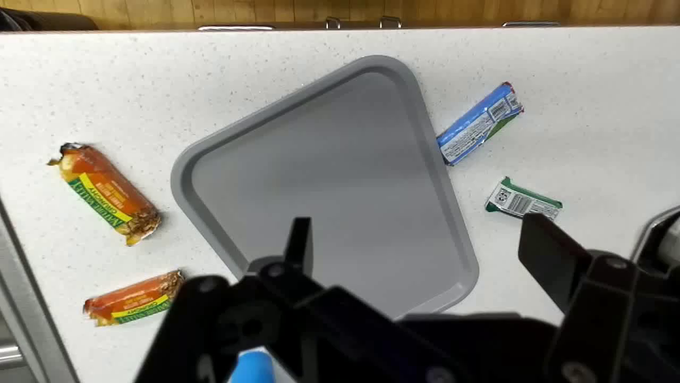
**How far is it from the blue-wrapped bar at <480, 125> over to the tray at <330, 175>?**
around 198 millimetres

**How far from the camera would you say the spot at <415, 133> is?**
around 484 millimetres

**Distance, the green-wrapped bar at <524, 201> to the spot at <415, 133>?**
around 201 millimetres

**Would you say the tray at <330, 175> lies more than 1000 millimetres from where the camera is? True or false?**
false

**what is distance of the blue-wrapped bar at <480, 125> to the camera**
around 485 millimetres

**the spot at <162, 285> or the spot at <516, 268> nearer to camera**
the spot at <162, 285>

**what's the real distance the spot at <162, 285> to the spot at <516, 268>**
around 530 millimetres

